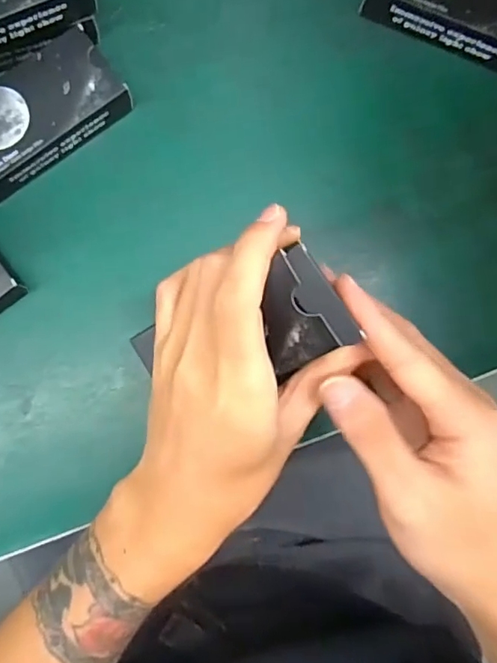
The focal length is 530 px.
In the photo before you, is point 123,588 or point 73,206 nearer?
point 123,588

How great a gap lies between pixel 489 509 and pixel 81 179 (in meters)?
0.265

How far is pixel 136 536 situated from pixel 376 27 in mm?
325

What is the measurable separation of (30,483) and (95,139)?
0.682 feet

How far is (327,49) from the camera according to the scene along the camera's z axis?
0.333m

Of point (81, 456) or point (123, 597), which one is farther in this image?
point (81, 456)

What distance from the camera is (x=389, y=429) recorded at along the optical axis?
24.0 cm

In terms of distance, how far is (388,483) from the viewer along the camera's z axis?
0.238 m

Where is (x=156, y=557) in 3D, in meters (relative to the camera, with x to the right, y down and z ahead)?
(-0.044, 0.104, 0.255)

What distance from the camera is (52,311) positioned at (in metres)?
0.303

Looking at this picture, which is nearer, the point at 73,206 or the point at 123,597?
the point at 123,597

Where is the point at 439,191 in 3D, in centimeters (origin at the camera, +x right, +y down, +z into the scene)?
(11.8, -9.0, 34.8)

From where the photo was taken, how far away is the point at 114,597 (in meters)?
0.257

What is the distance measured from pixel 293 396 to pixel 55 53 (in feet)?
0.778

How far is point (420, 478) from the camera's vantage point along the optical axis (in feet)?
0.768

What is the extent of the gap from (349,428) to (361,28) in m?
0.250

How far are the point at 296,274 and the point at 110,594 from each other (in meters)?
0.173

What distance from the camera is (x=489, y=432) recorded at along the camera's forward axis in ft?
0.784

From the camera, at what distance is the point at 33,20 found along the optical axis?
27.4 centimetres

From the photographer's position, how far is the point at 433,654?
39.7cm

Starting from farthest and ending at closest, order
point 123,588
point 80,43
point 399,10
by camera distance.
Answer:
point 399,10 > point 80,43 > point 123,588

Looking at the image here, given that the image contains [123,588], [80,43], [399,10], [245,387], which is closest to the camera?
[245,387]

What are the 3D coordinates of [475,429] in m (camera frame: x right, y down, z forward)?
(0.090, 0.038, 0.237)
